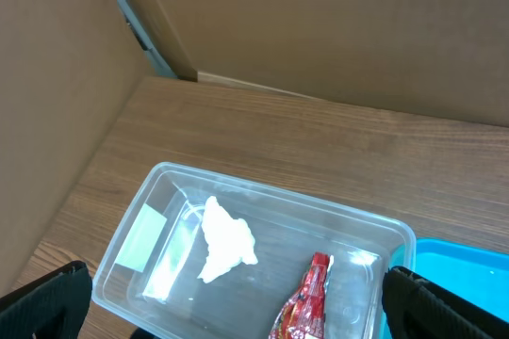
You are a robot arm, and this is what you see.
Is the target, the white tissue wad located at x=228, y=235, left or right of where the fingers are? Left, judging by the image.
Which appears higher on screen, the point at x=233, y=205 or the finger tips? The point at x=233, y=205 is higher in the image.
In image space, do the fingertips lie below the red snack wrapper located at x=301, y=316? Nope.
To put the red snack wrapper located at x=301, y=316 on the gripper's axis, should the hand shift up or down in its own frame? You'd move down.
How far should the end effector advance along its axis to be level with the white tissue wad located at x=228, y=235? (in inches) Approximately 9.7 in.
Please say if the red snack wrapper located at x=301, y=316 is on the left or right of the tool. Right, I think.
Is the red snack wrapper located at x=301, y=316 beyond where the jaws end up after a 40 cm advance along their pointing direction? nope
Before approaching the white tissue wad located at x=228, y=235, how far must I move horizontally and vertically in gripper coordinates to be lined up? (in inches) The gripper should go 0.5 in to the left and 6.9 in down.
